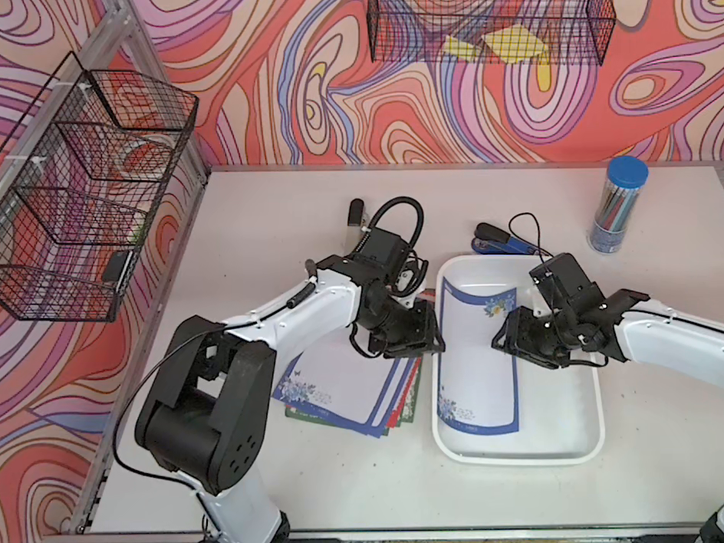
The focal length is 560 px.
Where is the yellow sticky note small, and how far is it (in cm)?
(467, 52), 85.0 cm
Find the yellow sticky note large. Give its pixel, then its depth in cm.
(514, 44), 92.5 cm
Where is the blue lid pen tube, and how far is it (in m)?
(627, 178), 0.944 m
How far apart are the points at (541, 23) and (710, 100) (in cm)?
40.7
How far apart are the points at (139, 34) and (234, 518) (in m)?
0.81
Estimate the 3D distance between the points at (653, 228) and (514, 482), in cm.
57.0
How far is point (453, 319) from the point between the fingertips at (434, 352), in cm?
10.5
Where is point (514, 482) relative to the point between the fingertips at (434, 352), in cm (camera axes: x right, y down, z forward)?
11.8, 17.5, -6.5
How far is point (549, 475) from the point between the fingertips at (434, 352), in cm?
24.7
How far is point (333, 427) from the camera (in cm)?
87.1
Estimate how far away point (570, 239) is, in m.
1.10
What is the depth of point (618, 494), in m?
0.82
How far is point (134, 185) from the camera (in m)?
0.85
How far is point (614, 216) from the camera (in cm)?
100.0
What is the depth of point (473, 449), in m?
0.86
